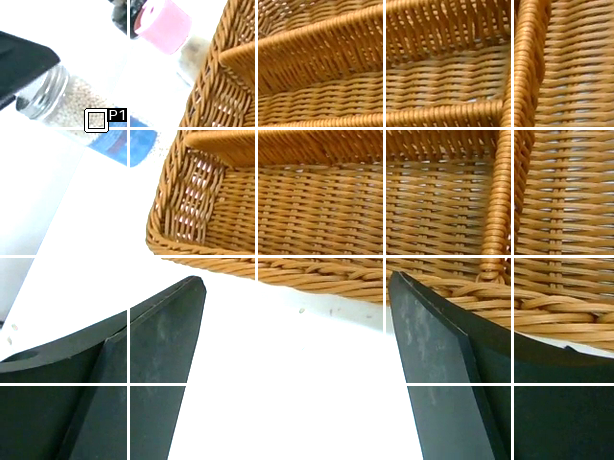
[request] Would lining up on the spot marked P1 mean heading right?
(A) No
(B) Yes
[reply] A
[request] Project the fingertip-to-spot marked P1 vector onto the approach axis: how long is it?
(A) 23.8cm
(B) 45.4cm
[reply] A
